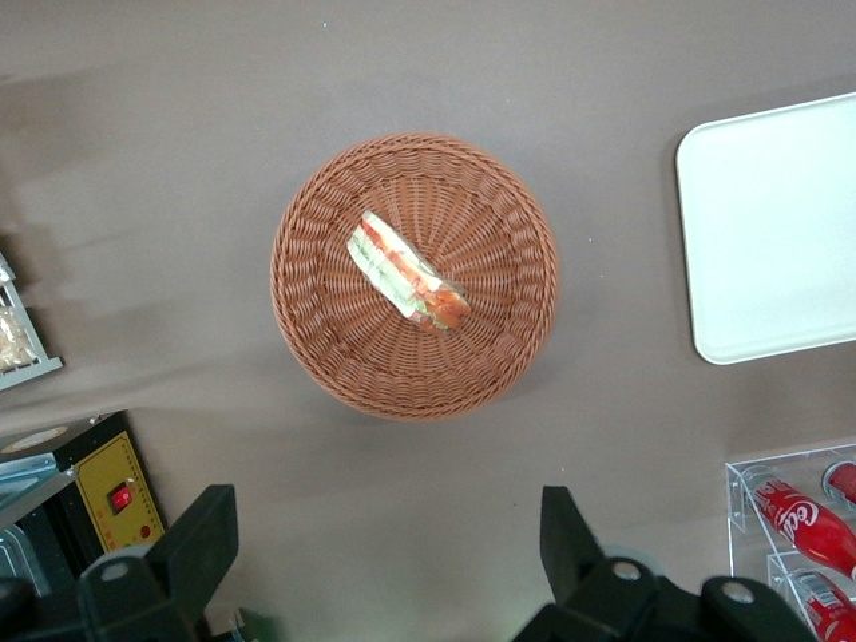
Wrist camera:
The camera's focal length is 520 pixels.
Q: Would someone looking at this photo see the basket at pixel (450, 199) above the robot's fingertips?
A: yes
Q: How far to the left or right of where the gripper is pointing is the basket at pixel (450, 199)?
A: 3.4 centimetres to the right
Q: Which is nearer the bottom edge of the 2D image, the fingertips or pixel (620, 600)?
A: pixel (620, 600)
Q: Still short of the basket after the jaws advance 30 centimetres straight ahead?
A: yes
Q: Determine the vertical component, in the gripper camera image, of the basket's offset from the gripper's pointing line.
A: 12.2 centimetres up
